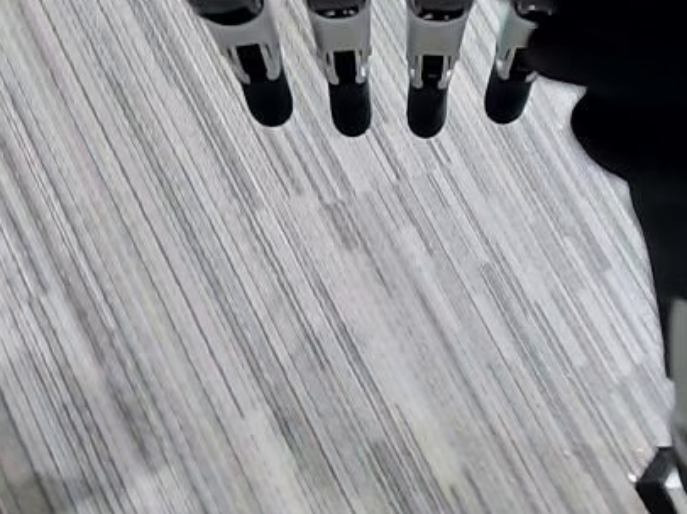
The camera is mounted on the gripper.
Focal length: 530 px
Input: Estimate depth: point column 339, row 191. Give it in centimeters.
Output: I'd say 70.3 cm.
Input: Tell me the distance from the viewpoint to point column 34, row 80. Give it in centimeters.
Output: It's about 60.3 cm away.
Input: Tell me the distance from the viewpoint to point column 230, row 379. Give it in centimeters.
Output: About 56.3 cm from the camera.
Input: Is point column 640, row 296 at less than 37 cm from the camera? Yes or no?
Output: No.
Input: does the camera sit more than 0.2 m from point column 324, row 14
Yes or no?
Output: No.
